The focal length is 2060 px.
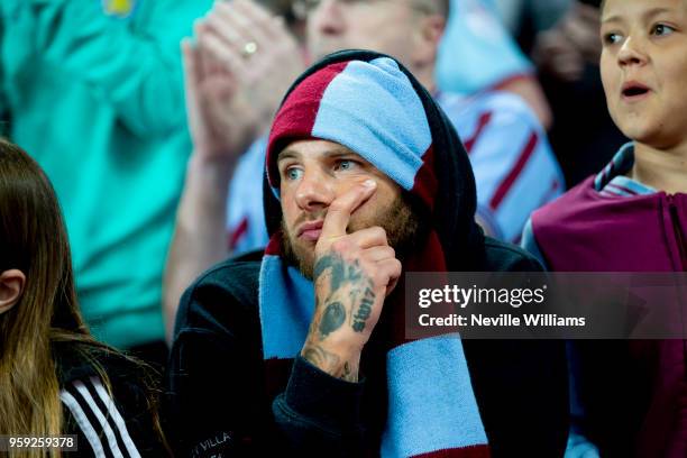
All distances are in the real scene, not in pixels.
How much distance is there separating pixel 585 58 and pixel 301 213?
2722mm

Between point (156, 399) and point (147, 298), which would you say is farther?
point (147, 298)

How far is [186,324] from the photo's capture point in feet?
13.1

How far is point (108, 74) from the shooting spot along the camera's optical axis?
246 inches

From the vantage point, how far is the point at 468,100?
20.9ft

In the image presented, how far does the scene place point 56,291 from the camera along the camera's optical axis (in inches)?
144

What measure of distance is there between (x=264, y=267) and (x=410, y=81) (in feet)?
1.54

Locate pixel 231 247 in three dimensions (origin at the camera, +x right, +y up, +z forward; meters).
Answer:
(-0.34, -0.06, 6.24)

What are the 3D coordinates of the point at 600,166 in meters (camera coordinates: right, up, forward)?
(0.73, 0.18, 5.91)

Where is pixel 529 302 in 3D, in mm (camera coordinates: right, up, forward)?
(371, -147, 4117)

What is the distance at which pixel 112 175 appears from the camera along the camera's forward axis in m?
6.29

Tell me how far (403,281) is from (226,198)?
2405 mm

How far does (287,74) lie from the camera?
6215 millimetres

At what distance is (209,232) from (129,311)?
338mm

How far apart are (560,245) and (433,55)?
2306 mm

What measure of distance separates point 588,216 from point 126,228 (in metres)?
2.40

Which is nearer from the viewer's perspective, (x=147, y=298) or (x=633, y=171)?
(x=633, y=171)

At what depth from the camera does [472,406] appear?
3709 millimetres

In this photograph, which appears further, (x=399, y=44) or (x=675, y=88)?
(x=399, y=44)

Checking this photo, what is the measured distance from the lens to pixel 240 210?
20.5 ft

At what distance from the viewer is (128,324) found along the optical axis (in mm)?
6113
